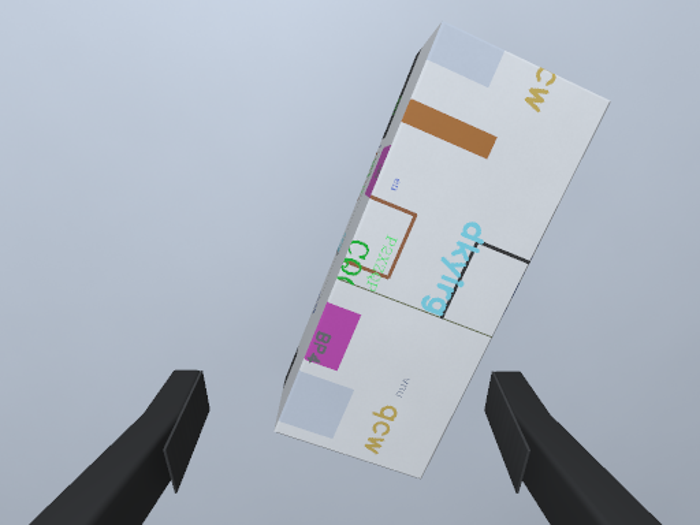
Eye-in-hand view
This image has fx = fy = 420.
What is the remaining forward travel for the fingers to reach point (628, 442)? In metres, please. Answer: around 0.021 m
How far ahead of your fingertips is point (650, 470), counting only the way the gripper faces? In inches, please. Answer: around 0.7 in
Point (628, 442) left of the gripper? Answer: nope
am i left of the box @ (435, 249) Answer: yep
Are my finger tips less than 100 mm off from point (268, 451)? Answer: yep
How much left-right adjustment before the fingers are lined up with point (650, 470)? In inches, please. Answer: right by 5.5 in
